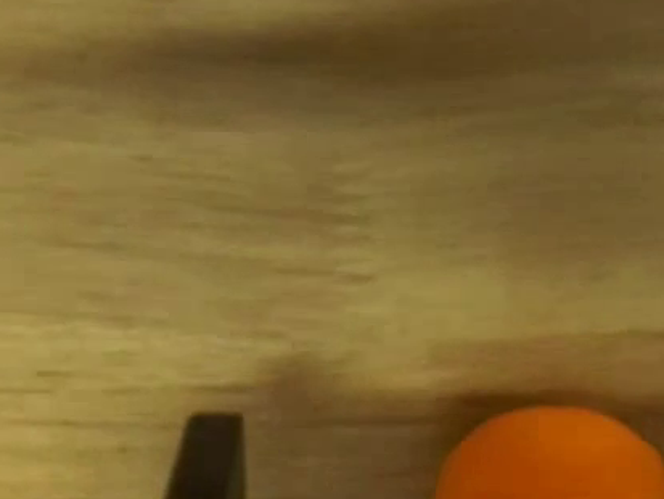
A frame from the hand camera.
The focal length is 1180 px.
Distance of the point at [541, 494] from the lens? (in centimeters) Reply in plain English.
The camera is separated from the point at [541, 494] by 15.9 centimeters.

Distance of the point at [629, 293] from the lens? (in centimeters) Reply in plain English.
The camera is separated from the point at [629, 293] by 18.1 centimeters.

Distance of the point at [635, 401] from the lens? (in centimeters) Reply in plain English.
The camera is separated from the point at [635, 401] by 18.4 centimeters.

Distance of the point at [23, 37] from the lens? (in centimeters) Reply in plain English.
The camera is separated from the point at [23, 37] by 18.1 centimeters.

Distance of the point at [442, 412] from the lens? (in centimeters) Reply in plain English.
The camera is separated from the point at [442, 412] by 18.8 centimeters.

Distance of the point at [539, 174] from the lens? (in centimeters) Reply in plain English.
The camera is separated from the point at [539, 174] by 17.8 centimeters.

